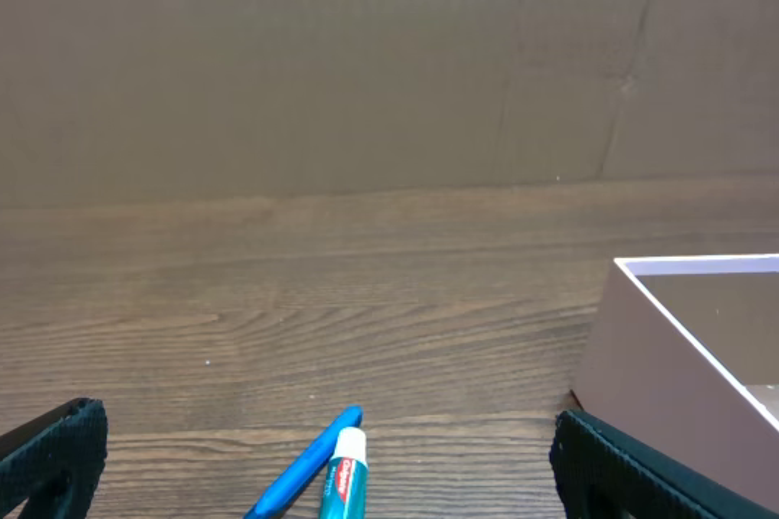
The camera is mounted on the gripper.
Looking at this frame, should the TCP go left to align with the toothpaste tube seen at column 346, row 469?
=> No
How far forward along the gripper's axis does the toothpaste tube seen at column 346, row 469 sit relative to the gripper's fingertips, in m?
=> Approximately 0.100 m
